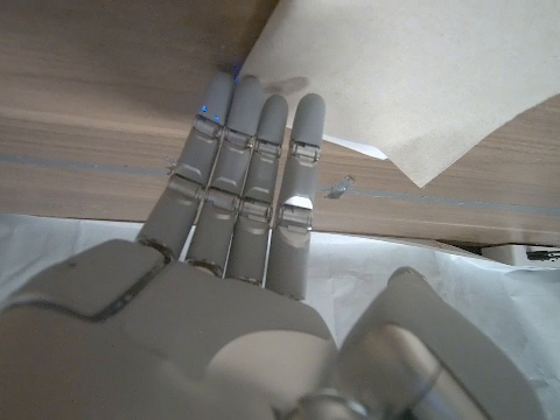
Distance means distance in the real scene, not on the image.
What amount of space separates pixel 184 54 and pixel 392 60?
9.7 cm

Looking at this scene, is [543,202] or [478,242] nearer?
[543,202]

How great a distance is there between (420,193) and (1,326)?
1.108ft

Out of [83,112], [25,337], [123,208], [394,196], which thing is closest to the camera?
[25,337]

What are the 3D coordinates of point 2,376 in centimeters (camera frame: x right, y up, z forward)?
(-4.6, -2.6, 4.0)

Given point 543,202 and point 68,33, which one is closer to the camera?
point 68,33

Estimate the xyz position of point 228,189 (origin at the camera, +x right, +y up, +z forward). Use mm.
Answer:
(-21, 7, 101)

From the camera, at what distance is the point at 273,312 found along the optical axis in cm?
7.1

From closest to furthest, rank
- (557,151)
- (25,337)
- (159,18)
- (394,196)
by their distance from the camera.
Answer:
(25,337) → (159,18) → (557,151) → (394,196)

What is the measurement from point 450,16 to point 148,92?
14.8 centimetres

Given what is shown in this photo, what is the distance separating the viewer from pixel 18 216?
45.5 cm

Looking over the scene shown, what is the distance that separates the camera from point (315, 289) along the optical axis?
51.4 cm

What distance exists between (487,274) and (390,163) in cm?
60.3

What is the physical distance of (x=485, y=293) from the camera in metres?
0.623

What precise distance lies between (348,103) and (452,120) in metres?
0.070

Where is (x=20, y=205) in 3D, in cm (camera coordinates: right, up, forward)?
(-40.9, 0.6, 38.2)

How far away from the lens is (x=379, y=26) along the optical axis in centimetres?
10.9

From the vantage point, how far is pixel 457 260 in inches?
24.27

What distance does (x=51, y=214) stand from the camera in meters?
0.429

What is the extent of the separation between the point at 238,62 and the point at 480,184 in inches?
10.83

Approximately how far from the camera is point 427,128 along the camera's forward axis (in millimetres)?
178

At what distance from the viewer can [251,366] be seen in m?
0.057

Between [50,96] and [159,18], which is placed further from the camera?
[50,96]
